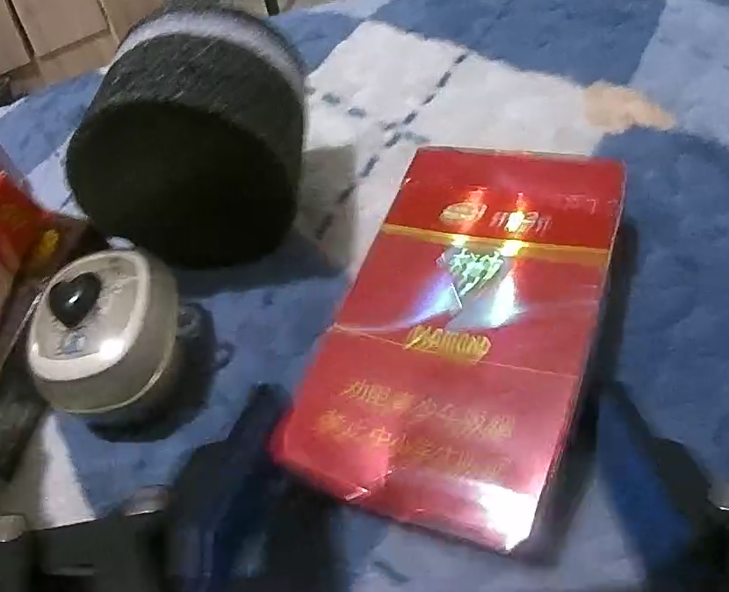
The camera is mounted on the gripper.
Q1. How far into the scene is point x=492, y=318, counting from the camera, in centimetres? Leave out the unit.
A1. 11.8

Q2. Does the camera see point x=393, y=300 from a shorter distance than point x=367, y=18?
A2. Yes.

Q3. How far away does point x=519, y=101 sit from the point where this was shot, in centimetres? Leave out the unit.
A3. 19.5

